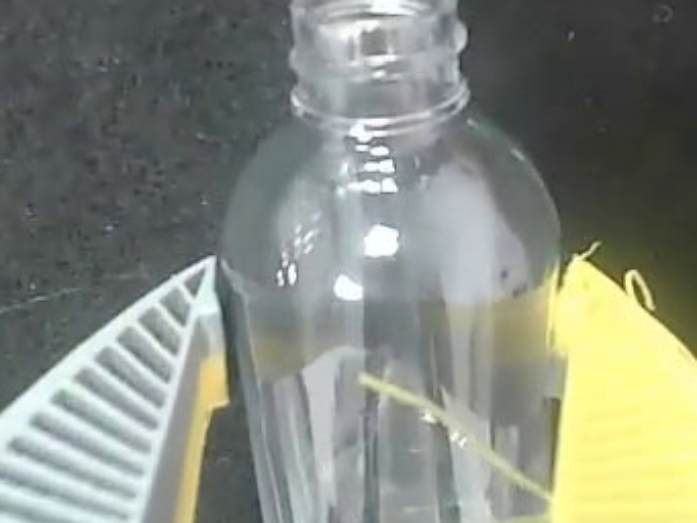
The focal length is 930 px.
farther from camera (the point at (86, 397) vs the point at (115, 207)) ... point at (115, 207)
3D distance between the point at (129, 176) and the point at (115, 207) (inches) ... 0.2
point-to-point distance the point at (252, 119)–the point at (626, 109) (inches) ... 2.3
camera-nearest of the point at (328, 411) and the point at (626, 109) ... point at (328, 411)
